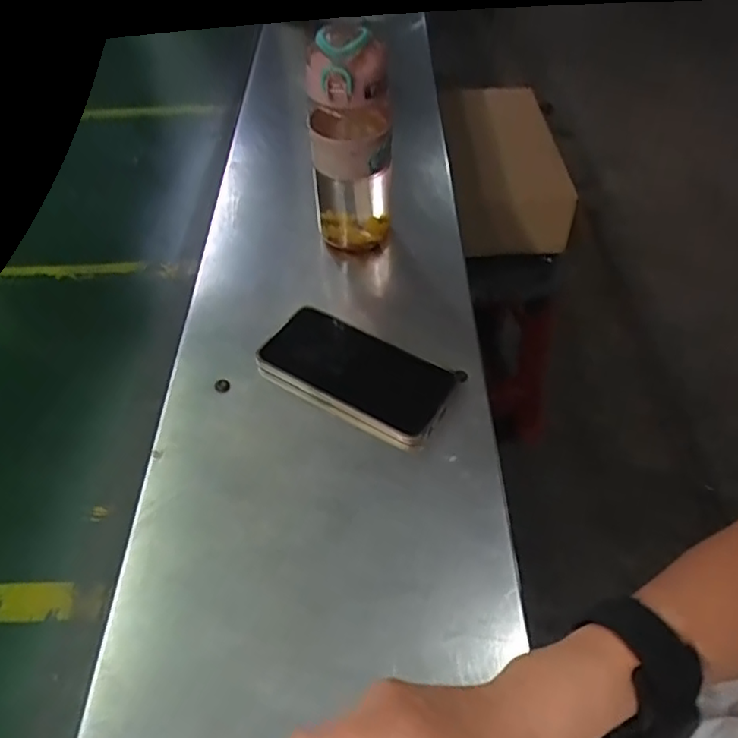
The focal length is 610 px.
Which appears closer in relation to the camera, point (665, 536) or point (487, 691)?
point (487, 691)

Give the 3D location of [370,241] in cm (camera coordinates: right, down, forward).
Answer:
(0.1, -12.6, 60.3)

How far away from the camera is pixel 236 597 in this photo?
0.389 m

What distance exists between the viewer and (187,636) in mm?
376

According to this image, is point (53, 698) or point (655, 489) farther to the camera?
point (655, 489)

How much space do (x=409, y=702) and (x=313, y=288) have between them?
0.401 m

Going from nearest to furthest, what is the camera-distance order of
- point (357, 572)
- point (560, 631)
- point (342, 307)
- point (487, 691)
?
point (487, 691) → point (357, 572) → point (342, 307) → point (560, 631)

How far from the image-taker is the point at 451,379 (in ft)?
1.634

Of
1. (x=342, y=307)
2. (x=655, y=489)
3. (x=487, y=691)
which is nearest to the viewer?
(x=487, y=691)

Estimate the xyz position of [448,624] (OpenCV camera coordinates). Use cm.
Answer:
(5.0, 16.0, 38.1)

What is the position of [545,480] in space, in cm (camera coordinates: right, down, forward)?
(35.4, 22.3, 121.7)

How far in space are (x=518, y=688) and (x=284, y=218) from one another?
0.488 metres

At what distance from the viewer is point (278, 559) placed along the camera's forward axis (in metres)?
0.408

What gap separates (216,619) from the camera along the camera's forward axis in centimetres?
38.0

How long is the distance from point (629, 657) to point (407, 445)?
0.220 m

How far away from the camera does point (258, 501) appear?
0.435 meters

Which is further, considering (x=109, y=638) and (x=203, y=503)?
(x=203, y=503)

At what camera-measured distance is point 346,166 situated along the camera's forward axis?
0.524m

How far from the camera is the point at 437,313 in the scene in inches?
21.66

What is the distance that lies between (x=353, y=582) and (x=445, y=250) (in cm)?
33.9

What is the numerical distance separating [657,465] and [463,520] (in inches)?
35.41

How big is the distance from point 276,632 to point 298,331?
241 millimetres

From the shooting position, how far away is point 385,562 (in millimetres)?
409
